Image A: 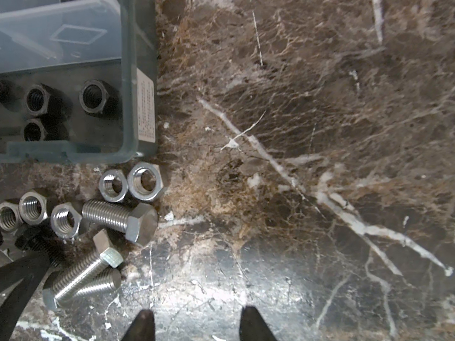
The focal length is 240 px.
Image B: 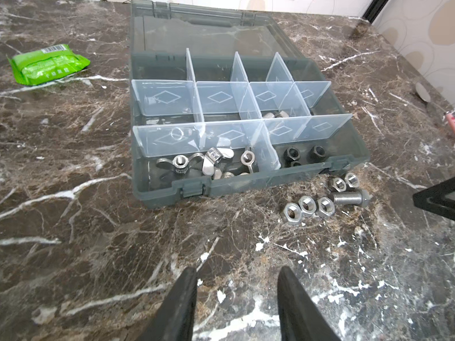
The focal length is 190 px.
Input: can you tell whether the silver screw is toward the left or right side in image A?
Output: left
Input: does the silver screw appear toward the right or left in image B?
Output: right
